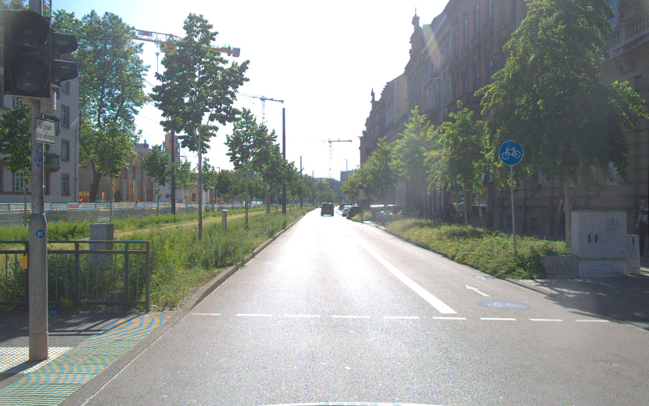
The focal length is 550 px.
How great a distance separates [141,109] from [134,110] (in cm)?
531

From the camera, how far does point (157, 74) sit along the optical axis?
13772 mm

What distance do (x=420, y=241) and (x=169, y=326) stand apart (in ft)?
57.7

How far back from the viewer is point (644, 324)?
7553 mm

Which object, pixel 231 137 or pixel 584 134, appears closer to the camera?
pixel 584 134

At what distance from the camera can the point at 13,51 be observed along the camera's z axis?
4907 mm

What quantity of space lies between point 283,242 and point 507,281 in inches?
463

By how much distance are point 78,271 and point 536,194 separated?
77.0 ft

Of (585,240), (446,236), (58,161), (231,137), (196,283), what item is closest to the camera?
(196,283)

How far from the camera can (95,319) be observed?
7.30 meters

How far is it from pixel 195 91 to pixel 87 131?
5275 centimetres

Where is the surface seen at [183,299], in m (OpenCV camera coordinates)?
(-2.30, 1.50, 8.58)

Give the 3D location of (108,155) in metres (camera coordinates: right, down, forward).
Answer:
(-13.62, -2.60, 33.56)

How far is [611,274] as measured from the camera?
41.6 feet

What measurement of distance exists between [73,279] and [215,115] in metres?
6.72

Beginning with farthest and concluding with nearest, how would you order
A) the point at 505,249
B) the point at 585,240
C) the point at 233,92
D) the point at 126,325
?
the point at 233,92 → the point at 505,249 → the point at 585,240 → the point at 126,325

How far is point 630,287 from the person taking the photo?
10.5 meters

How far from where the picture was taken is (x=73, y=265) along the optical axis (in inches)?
371

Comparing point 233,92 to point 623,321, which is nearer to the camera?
point 623,321

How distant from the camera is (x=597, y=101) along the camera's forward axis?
1309 cm

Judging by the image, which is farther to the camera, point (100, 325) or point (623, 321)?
point (623, 321)

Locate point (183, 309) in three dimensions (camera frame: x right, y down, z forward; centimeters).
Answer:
(-217, 155, 810)

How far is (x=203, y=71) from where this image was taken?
14.4 metres
